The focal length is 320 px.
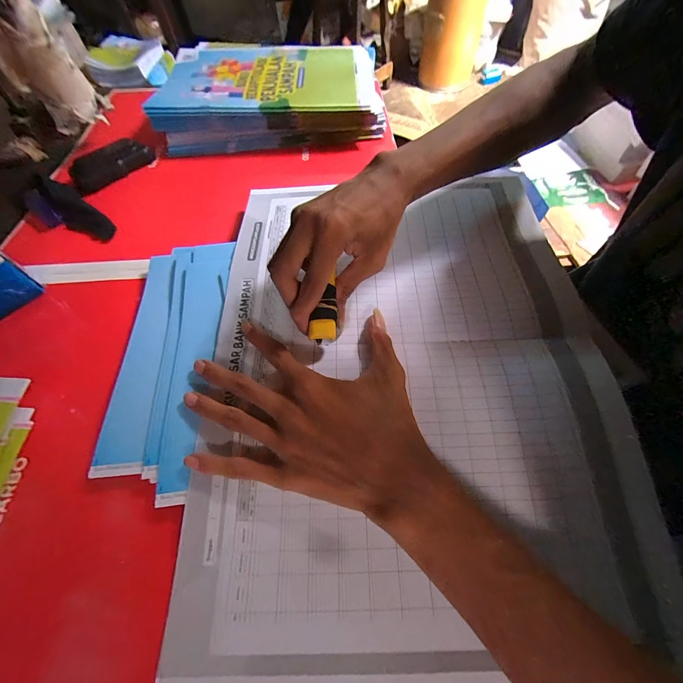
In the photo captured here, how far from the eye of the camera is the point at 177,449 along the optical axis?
0.235 meters

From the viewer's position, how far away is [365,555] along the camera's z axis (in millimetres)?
209

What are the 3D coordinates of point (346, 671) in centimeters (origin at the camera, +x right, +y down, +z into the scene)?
(0.3, 18.9, 18.1)

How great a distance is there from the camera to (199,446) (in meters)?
0.234

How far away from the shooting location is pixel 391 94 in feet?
7.395

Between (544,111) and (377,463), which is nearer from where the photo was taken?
(377,463)

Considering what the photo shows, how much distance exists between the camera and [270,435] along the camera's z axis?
0.731ft

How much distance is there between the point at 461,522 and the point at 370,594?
0.078m

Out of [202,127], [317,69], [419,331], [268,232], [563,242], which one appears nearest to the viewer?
[419,331]

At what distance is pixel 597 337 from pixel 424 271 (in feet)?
0.530

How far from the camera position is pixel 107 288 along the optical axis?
1.126 ft

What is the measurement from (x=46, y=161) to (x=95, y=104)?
103 mm

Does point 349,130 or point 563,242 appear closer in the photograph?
point 349,130

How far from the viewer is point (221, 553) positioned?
0.686 feet

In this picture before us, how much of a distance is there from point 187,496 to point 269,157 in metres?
0.455

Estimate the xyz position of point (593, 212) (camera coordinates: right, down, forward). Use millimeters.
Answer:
(1027, -526, 1283)

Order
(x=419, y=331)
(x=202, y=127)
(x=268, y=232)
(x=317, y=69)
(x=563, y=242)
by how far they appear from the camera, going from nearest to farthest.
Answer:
1. (x=419, y=331)
2. (x=268, y=232)
3. (x=202, y=127)
4. (x=317, y=69)
5. (x=563, y=242)

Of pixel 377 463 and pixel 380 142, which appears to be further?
pixel 380 142

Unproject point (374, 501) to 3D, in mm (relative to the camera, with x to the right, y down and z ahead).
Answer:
(20, 98, 193)

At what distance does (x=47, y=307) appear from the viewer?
33.1 centimetres

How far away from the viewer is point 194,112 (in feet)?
1.469

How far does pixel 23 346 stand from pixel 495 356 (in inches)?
17.24
